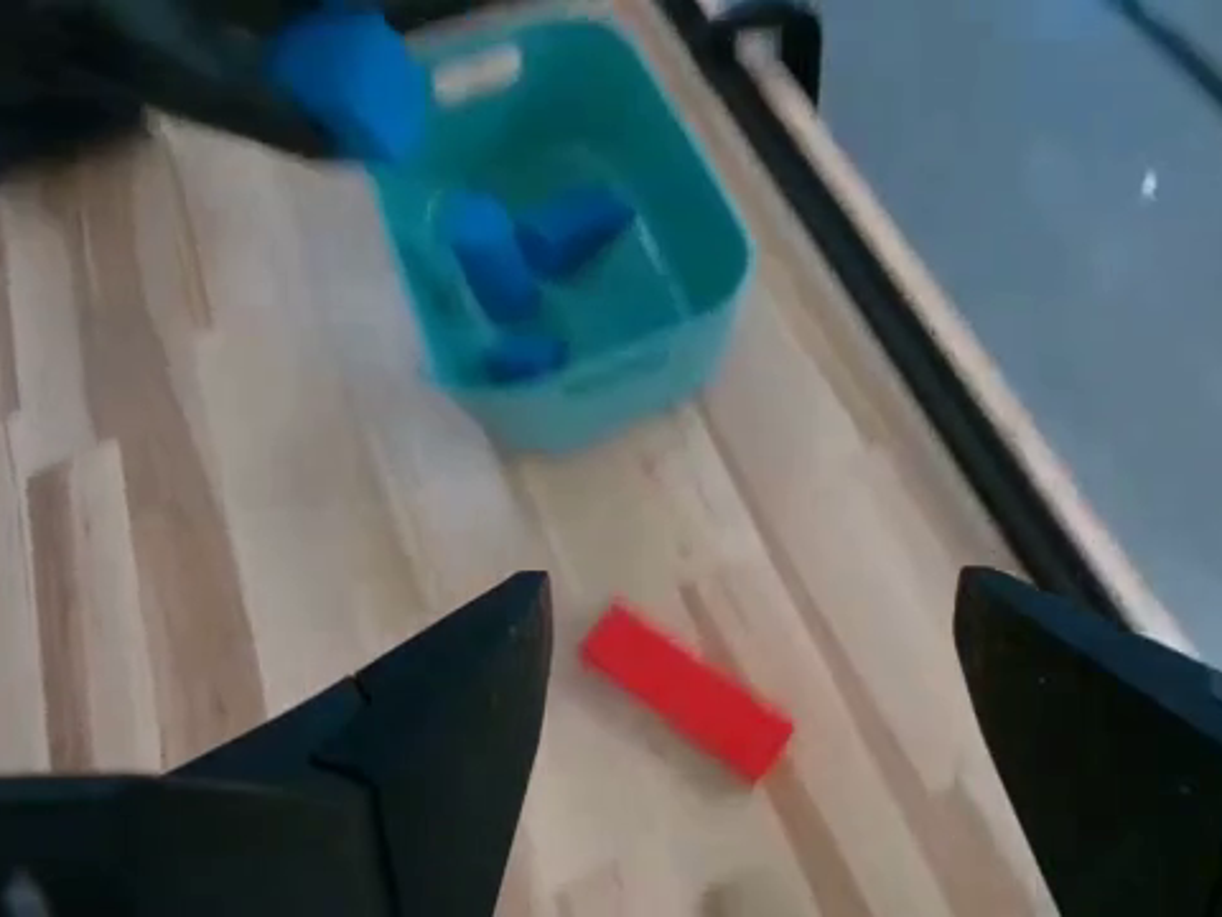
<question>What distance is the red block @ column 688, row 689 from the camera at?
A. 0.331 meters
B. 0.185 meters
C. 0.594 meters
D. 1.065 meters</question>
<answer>A.</answer>
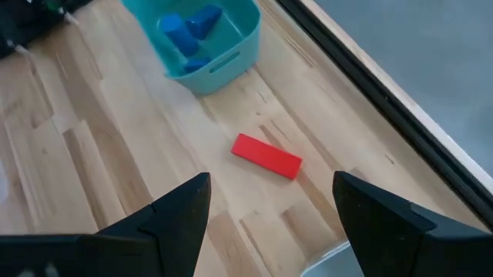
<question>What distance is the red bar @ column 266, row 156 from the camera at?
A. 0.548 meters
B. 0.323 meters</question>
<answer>B.</answer>
